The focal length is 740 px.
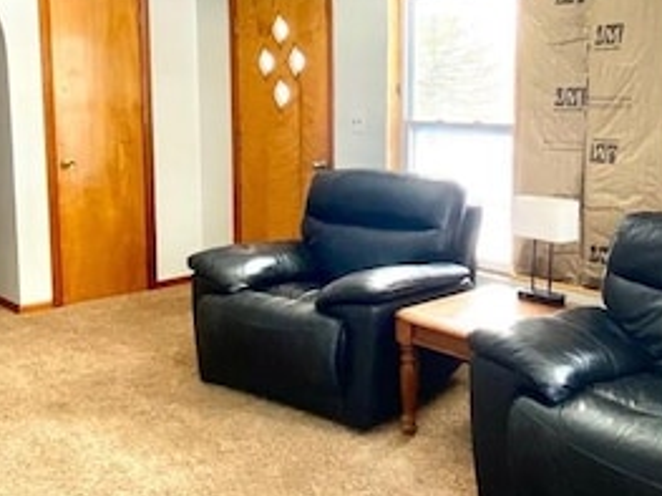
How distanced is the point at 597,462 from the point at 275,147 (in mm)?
3354

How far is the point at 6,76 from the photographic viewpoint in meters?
4.71

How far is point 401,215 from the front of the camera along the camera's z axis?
145 inches

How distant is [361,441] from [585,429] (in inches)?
44.0

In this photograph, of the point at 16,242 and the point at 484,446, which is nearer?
the point at 484,446

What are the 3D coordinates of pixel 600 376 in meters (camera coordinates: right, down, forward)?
(0.90, 0.42, 2.47)

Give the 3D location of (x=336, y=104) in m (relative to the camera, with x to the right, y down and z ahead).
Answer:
(0.05, -0.91, 4.56)

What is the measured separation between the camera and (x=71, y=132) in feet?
16.4

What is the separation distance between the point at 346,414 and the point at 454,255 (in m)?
0.89

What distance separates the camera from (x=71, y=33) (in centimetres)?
486

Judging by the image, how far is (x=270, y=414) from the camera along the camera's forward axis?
339 centimetres

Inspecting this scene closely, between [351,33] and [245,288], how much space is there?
174cm

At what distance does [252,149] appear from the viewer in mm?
5205

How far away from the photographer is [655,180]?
10.0 ft

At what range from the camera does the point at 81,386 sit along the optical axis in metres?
3.80

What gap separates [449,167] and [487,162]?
0.27 meters

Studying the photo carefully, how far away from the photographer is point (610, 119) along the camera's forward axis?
319 cm

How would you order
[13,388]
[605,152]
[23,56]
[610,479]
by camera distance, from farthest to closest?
[23,56] → [13,388] → [605,152] → [610,479]

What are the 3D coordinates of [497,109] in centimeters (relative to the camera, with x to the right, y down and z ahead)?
(89, -74, 381)

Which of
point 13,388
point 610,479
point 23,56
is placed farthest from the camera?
point 23,56

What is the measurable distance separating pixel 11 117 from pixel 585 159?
136 inches

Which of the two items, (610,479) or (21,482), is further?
(21,482)

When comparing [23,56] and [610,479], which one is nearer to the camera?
[610,479]
